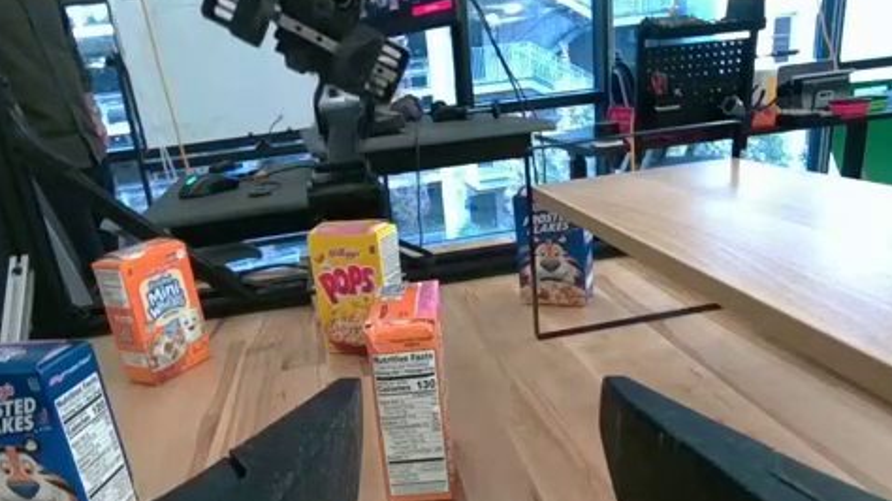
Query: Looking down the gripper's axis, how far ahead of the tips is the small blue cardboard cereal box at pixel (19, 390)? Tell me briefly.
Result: Still 19.9 cm.
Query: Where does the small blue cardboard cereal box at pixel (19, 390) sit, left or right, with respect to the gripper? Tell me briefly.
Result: I'd say left.
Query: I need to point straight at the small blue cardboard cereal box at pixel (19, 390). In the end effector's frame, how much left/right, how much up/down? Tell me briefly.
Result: It's 23.8 cm left and 11.1 cm down.
